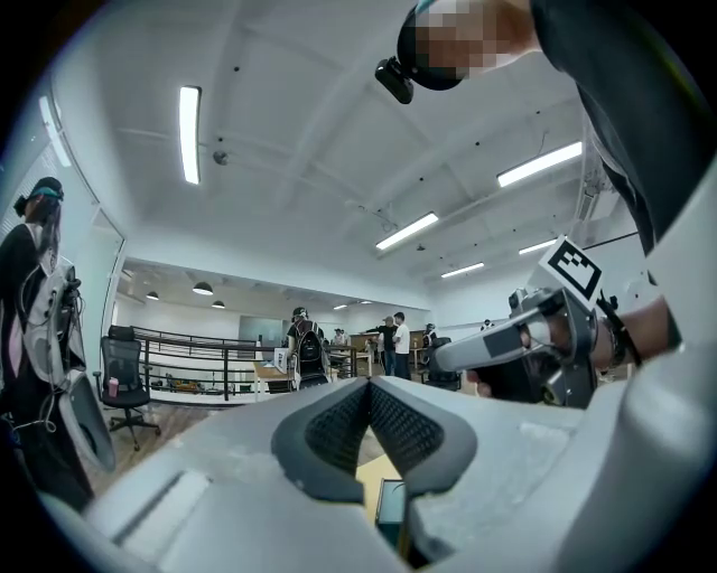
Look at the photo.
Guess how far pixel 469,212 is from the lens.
about 2.67 metres
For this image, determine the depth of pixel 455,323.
about 4.99 metres
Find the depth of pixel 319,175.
about 2.42 metres
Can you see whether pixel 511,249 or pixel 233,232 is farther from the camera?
pixel 511,249
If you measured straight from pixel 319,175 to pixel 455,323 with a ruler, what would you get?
about 5.36 metres
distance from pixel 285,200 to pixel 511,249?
about 5.27 metres
